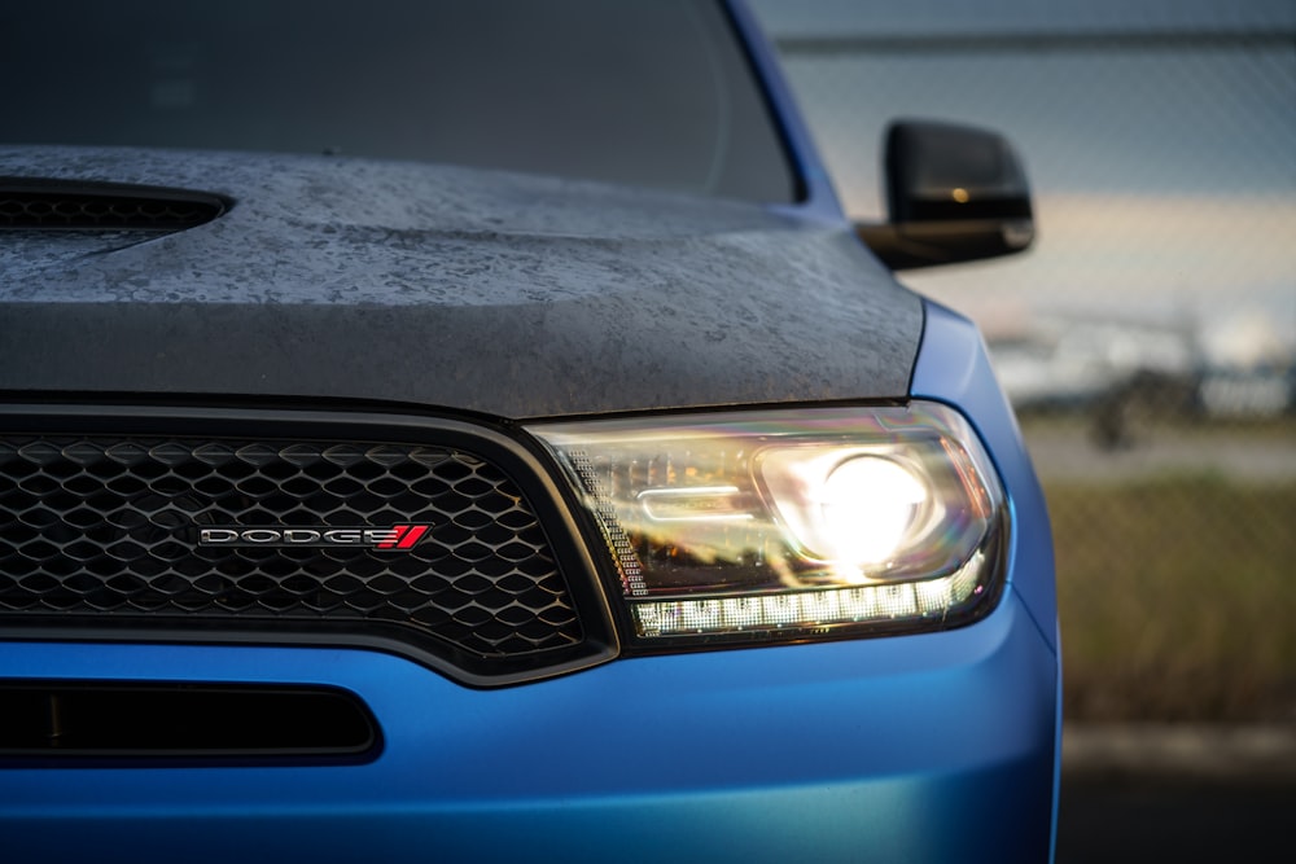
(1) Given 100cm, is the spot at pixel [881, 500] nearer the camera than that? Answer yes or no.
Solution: no
